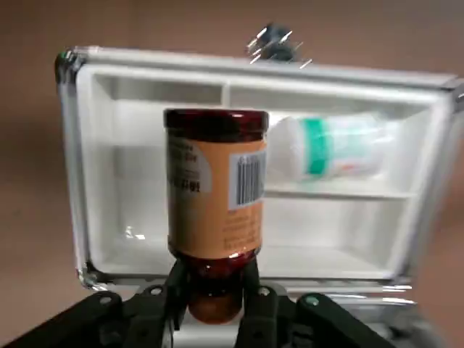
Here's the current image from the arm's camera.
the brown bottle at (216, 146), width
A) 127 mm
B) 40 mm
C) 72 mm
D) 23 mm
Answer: B) 40 mm
